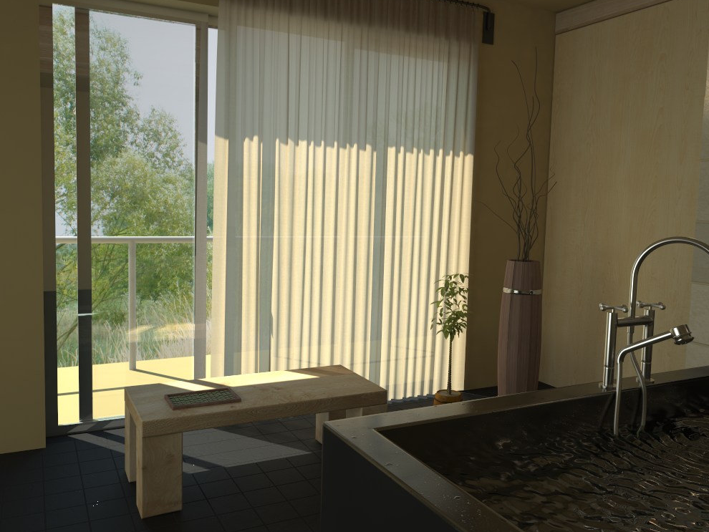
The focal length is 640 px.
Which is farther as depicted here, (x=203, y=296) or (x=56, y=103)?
(x=203, y=296)

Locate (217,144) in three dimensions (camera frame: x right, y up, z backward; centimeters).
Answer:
(-75, 66, -344)

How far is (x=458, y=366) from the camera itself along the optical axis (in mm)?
4342

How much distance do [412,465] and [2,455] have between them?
264 centimetres

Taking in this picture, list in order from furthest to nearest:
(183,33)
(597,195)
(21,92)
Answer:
(597,195)
(183,33)
(21,92)

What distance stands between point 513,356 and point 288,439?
4.39 feet

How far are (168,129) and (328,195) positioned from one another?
3.19 ft

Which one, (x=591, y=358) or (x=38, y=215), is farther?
(x=591, y=358)

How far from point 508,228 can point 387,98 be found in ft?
4.28

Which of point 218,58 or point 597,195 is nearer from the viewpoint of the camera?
point 218,58

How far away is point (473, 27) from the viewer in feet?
13.6

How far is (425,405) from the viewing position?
13.4 feet

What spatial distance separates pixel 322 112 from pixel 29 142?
5.11ft

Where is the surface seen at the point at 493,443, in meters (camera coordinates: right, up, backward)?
(0.37, -0.47, -1.68)

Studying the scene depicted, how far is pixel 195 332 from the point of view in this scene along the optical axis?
3.69 metres

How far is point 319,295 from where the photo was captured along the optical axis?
3820 millimetres

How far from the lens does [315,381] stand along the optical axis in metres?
3.13

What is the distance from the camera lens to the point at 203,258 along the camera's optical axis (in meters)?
3.67

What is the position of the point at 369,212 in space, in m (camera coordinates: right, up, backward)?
(0.09, 0.33, -3.91)

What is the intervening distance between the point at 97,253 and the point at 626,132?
3231 mm

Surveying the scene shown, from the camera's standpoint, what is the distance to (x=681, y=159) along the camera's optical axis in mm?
3642

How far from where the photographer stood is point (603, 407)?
1.85 m

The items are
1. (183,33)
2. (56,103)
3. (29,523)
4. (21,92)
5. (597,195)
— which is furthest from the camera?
(597,195)
